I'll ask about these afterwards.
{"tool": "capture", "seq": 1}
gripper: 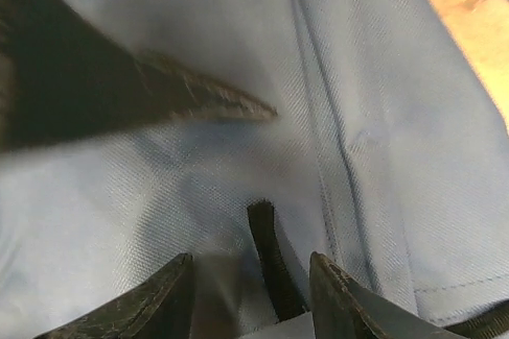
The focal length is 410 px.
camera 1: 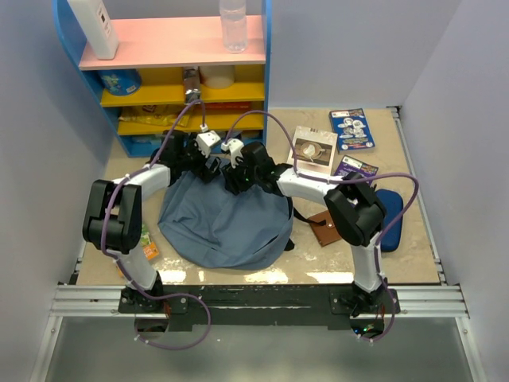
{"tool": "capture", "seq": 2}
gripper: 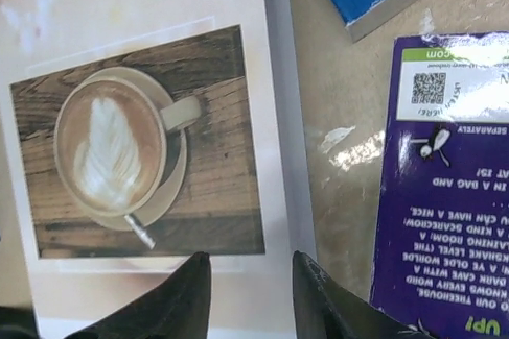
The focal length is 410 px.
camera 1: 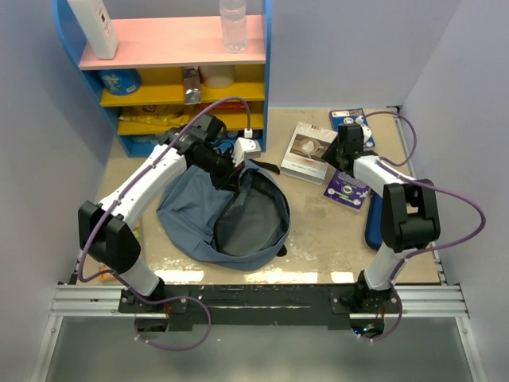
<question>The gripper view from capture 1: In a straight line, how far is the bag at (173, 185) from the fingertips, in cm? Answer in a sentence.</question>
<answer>I'd put it at 3.8 centimeters.</answer>
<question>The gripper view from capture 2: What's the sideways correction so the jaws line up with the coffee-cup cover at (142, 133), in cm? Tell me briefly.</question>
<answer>Around 4.9 centimeters to the left.</answer>
